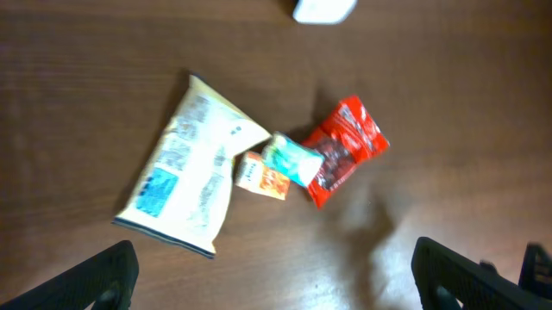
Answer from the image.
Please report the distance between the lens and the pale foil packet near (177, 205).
About 368 mm
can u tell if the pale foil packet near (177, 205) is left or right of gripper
Left
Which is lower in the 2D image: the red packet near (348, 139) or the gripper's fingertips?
The gripper's fingertips
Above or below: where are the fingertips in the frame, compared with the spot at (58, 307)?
Above
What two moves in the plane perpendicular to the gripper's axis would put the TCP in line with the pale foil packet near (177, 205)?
Left by 131 mm / down by 149 mm
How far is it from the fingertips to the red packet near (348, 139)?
About 366 mm
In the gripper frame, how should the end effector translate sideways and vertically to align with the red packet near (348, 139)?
Right by 112 mm / down by 98 mm
